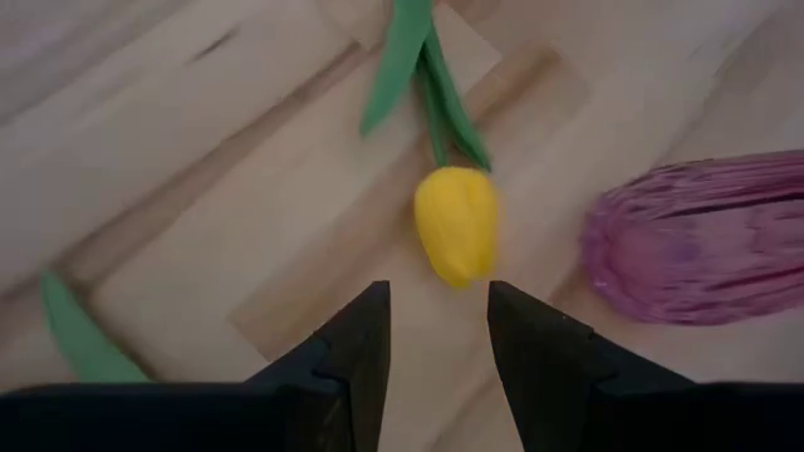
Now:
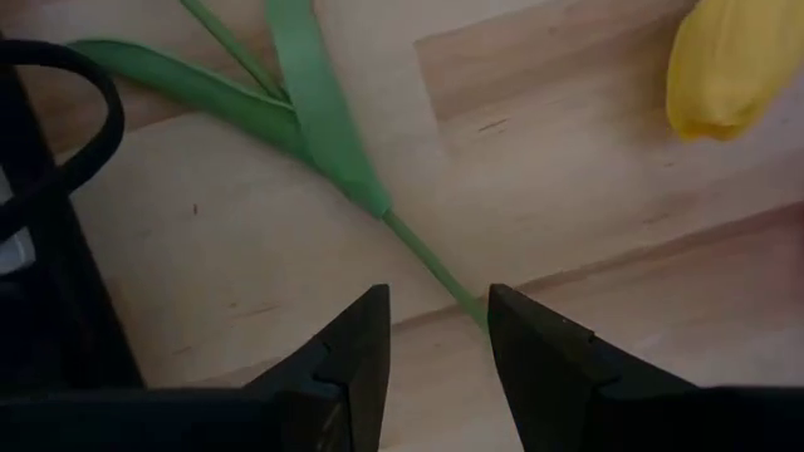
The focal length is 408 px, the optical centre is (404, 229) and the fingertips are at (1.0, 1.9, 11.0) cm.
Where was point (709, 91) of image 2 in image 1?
[451, 259]
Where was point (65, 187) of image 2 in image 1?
out of view
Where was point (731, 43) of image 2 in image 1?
[446, 226]
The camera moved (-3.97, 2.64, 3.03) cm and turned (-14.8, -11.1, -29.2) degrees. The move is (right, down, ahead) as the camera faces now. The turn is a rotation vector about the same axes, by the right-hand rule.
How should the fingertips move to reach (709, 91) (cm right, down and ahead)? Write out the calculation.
In image 1: (451, 259)
Lens distortion: small
Corrected for the turn = (451, 259) rotated by (14.8, 11.1, 29.2) degrees = (537, 197)
Parallax in x = 537 - 709 = -172 px
Pixels from centre = 537 - 404 = 133 px
Depth = (focal length * move right - pixels from centre * move ahead) / parallax = (408 * (-3.97) - 133 * 3.03) / (-172) = (-1619.76 - 402.99) / (-172) = -2022.75 / (-172) = 11.8 cm
Right of the camera: about 9.0 cm
Down from the camera: about -4.0 cm
Offset = (right, down, depth) - fingertips = (9.0, -4.0, 11.8) - (1.0, 1.9, 11.0) = (8.0, -5.9, 0.8) cm
Would closing now pinch that exact spot? no
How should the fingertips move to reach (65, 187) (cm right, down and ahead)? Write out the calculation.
In image 1: out of view, so can't triangulate
Depth: about 13.1 cm
Right of the camera = (x - centre x) * depth / focal length = (65 - 404) * 13.1 / 408 = -10.9 cm
Down from the camera = (y - centre y) * depth / focal length = (187 - 229) * 13.1 / 408 = -1.3 cm
Offset = (right, down, depth) - fingertips = (-10.9, -1.3, 13.1) - (1.0, 1.9, 11.0) = (-11.9, -3.2, 2.1) cm
Would closing now pinch that exact spot? no
